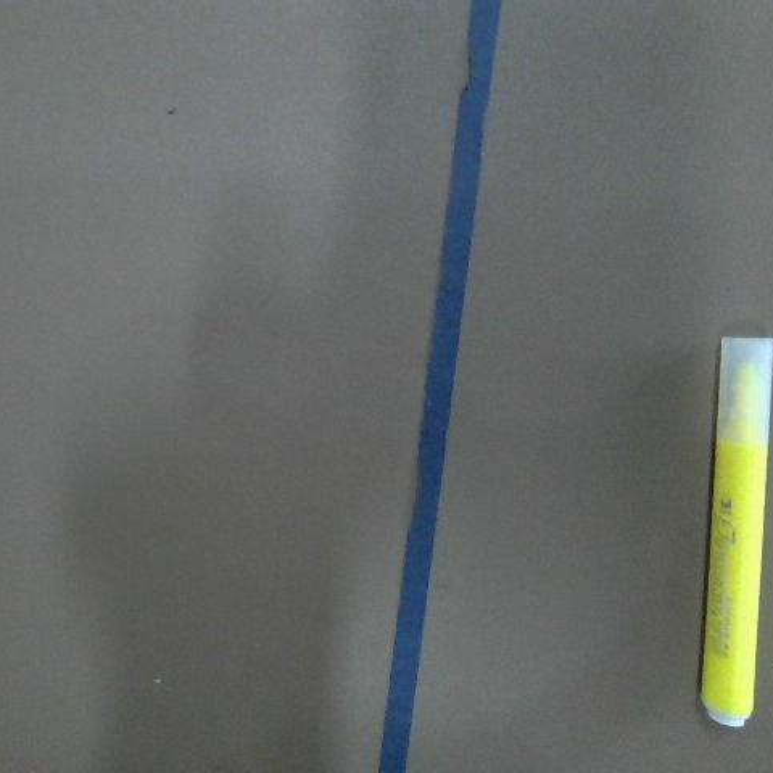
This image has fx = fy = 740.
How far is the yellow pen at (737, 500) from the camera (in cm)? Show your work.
Actual span ~ 13.3 cm
Opposite edges: (725, 723), (747, 339)
Span in pixels = sqrt((747 - 725)**2 + (723 - 339)**2) = 385 px
Depth = focal length * actual span / span in pixels = 740 * 13.3 / 385 = 25.6 cm
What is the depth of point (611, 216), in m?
0.260
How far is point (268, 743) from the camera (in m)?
0.288
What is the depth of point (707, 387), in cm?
25.9
